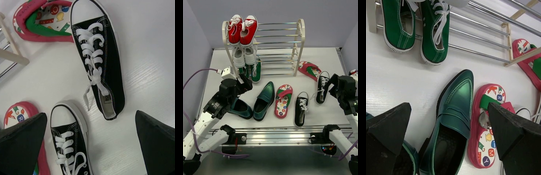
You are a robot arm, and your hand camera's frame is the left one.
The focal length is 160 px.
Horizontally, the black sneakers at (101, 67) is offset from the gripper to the right.
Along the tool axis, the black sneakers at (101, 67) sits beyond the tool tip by 149 millimetres.
